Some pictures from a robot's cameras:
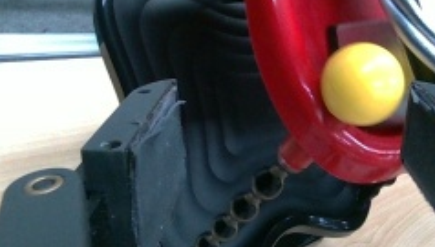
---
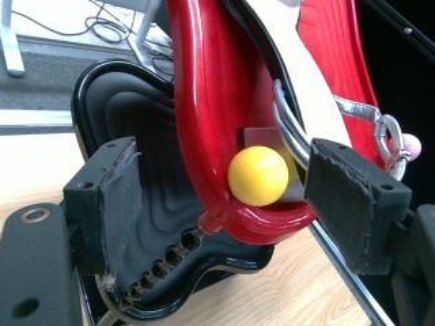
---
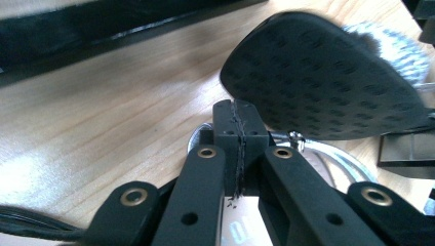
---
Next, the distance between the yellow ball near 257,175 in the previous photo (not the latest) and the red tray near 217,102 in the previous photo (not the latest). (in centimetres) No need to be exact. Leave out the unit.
6
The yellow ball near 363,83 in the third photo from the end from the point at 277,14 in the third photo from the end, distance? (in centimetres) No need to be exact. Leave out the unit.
5
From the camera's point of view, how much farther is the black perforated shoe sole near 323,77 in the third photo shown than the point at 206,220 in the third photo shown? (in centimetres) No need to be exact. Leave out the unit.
5
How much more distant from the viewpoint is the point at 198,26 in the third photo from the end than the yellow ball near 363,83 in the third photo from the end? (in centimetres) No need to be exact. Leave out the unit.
24
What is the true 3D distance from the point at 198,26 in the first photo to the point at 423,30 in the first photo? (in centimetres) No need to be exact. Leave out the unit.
27
